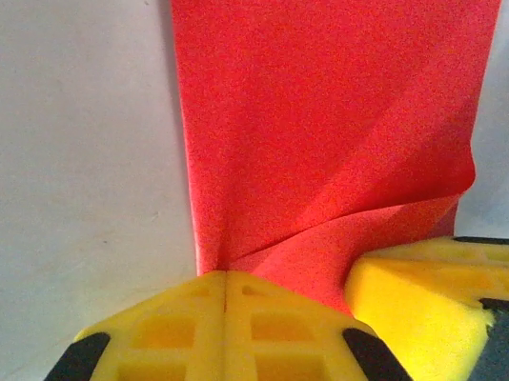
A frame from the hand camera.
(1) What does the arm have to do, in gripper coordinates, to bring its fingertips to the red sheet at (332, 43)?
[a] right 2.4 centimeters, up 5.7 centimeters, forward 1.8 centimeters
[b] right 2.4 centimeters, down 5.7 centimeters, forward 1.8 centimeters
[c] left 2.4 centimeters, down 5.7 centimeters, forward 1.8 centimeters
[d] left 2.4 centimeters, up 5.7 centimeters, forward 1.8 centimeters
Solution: [a] right 2.4 centimeters, up 5.7 centimeters, forward 1.8 centimeters
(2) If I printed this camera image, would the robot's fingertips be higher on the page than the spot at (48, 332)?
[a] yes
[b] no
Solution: [a] yes
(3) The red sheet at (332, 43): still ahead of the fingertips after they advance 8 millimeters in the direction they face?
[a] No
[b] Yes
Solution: [b] Yes
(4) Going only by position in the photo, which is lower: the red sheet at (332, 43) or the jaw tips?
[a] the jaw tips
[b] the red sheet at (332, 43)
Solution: [a] the jaw tips
